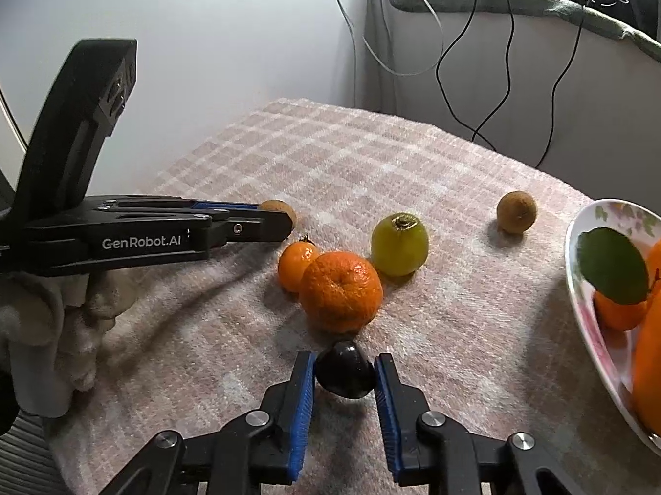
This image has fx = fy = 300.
1. Between the dark small fruit at (342, 368) and the green grape, which one has the shorter length in reality?
dark small fruit
2. From the green grape at (400, 237) to the dark small fruit at (342, 368): what is the 3D move in camera-relative left/right, up/down and forward/back? Measure in centimeters.
left by 2.9, then down by 5.7, then back by 3.4
